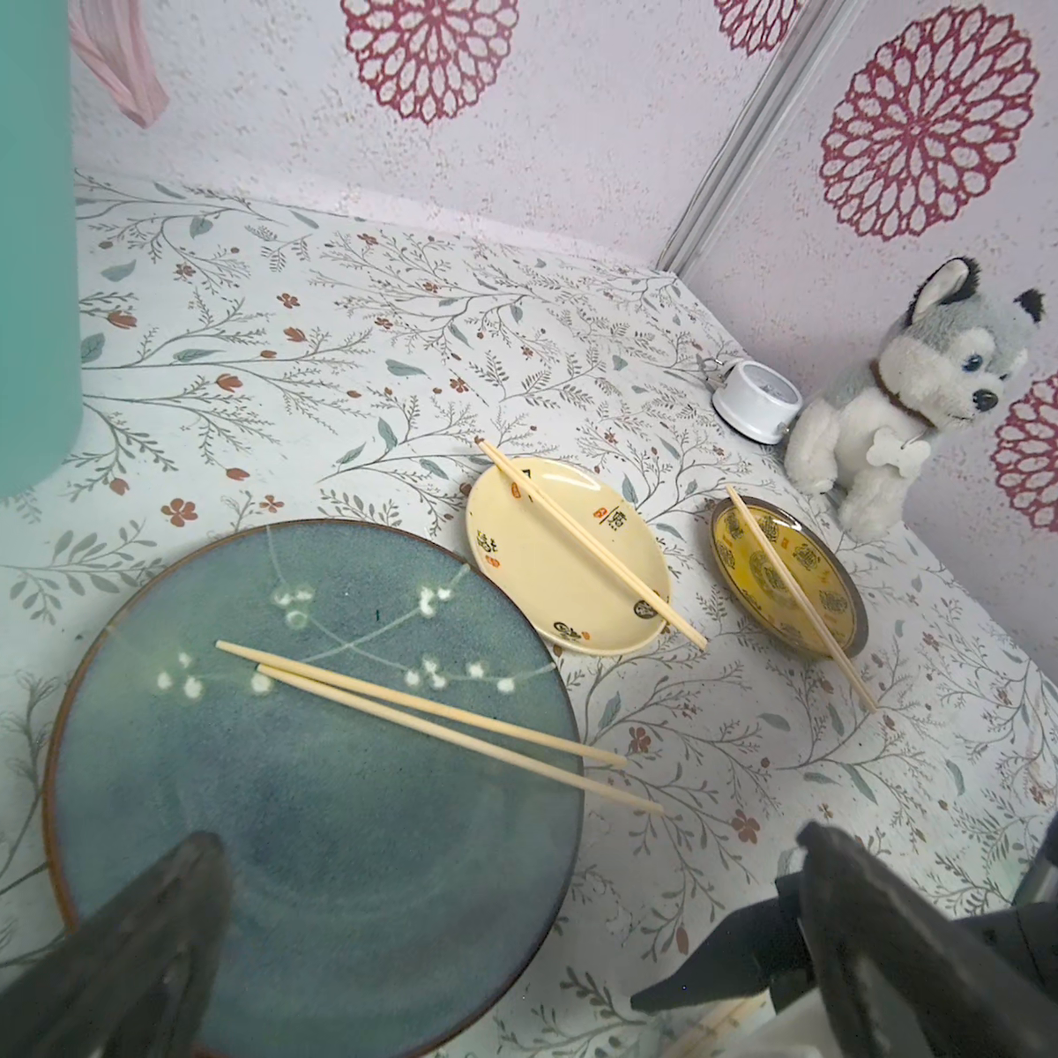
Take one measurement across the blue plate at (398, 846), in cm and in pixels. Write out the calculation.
Physical size ≈ 19.5 cm
Edges: (46, 789), (573, 789)
Apparent size = 573 − 46 = 527 px
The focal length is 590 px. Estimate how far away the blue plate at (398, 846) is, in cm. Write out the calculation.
Distance = focal length × physical size / apparent size = 590 × 19.5 / 527 = 21.8 cm
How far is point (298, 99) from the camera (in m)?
0.522
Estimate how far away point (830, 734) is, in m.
0.397
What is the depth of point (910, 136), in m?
0.680
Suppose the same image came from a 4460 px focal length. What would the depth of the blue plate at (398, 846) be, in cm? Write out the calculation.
Distance = focal length × physical size / apparent size = 4460 × 19.5 / 527 = 165.0 cm
